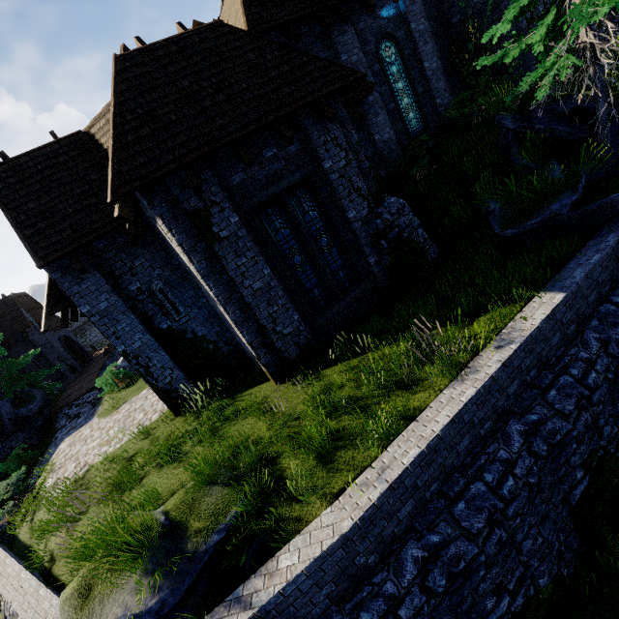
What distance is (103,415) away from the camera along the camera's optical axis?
584 inches

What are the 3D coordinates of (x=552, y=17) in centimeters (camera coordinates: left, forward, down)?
(-593, 755, -711)

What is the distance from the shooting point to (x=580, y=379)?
19.6 ft

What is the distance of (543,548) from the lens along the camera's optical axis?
543 centimetres

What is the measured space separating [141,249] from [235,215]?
395 cm

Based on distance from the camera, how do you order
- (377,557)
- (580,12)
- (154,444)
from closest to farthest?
(377,557), (580,12), (154,444)

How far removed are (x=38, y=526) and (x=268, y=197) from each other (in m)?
11.9

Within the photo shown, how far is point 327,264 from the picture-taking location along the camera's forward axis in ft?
30.0

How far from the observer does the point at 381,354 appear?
7.57 metres

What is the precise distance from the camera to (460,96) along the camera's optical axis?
1244 cm

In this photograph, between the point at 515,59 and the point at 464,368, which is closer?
the point at 464,368

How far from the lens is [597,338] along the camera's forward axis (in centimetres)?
642

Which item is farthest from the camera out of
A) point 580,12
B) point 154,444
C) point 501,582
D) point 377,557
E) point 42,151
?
point 42,151

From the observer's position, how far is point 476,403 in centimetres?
541

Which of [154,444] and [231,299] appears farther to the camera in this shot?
[154,444]

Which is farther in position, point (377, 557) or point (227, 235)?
point (227, 235)

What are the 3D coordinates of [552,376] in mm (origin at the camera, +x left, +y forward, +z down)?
(-4752, 6047, 1313)

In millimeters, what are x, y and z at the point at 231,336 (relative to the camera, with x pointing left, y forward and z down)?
(2781, 11055, 950)

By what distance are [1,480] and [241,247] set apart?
72.4 ft

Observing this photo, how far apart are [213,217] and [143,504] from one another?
6.76m

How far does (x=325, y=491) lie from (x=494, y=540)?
9.14 ft

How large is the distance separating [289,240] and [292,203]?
3.24 feet

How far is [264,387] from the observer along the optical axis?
9047 mm
